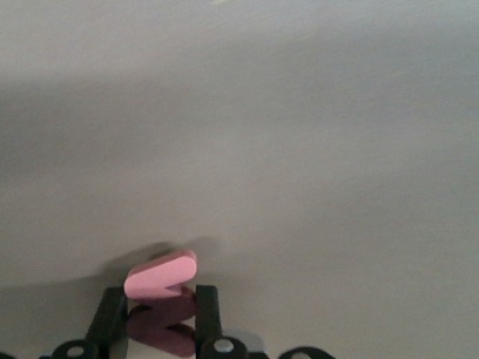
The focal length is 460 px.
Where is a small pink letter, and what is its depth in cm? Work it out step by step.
Location: (161, 275)
Edge pixels: (158, 349), (161, 258)
Size in the image = √((161 − 158)² + (349 − 258)²) = 91 px
Physical size ≈ 3.1 cm
Distance from the camera = focal length × physical size ÷ size in the image = 460 × 3.1 ÷ 91 = 15.7 cm
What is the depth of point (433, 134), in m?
0.169
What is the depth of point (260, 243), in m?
0.174
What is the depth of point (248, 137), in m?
0.162
